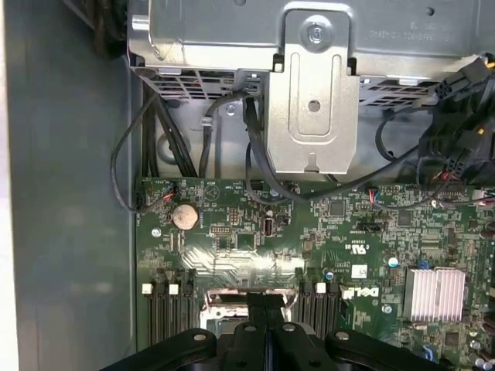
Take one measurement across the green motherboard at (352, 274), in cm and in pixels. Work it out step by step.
Real span ≈ 30.5 cm
Edges: (136, 261), (489, 283)
Apparent span = √((489 − 136)² + (283 − 261)²) = 354 px
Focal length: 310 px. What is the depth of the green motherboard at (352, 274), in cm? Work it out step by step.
Depth = focal length × real span ÷ apparent span = 310 × 30.5 ÷ 354 = 26.7 cm
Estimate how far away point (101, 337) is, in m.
0.19
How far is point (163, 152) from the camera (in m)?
0.26
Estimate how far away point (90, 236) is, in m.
0.17
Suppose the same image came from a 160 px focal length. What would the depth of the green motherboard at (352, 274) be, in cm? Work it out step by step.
Depth = focal length × real span ÷ apparent span = 160 × 30.5 ÷ 354 = 13.8 cm
